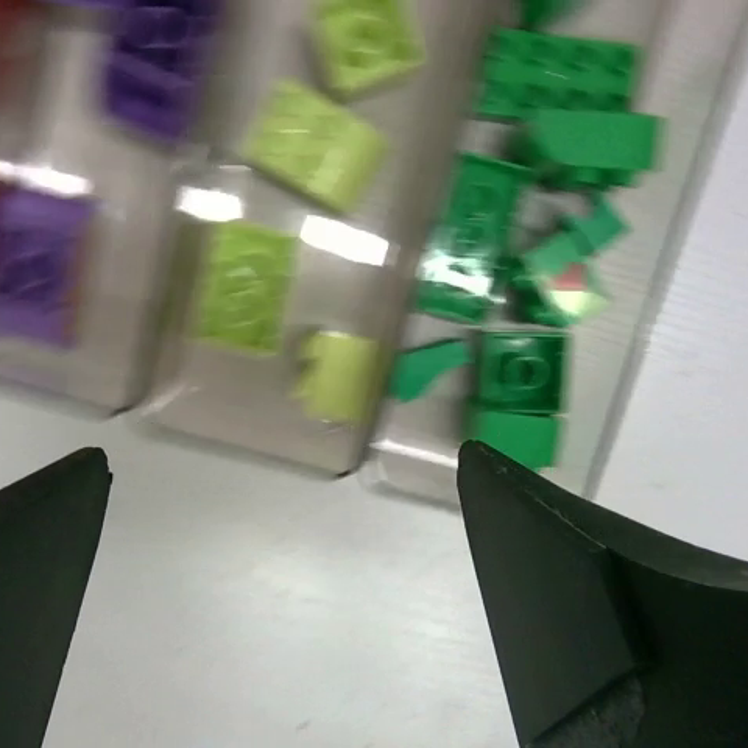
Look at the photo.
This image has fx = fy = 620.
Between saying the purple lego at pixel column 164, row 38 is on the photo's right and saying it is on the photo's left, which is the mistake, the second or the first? the first
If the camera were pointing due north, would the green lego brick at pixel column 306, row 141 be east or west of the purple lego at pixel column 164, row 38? east
